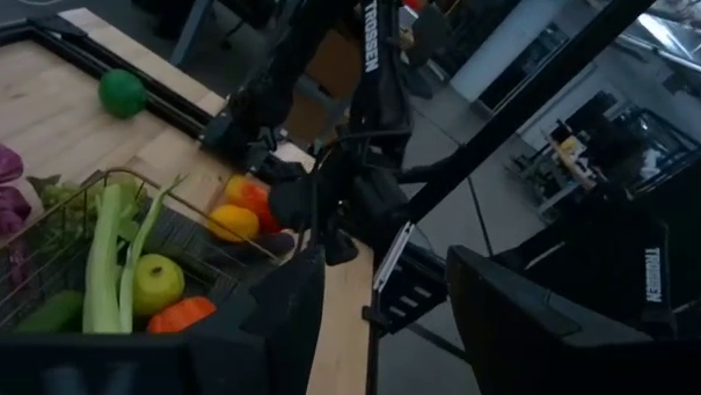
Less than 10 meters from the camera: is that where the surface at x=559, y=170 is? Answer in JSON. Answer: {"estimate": true}
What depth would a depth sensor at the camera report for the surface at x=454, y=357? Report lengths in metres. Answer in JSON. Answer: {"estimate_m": 2.20}
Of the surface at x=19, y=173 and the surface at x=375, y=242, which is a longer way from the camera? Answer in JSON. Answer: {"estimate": "surface at x=375, y=242"}
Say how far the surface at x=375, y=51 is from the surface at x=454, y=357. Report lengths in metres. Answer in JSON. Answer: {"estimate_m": 2.15}
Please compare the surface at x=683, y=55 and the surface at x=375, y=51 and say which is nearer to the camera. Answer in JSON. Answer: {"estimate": "surface at x=375, y=51"}
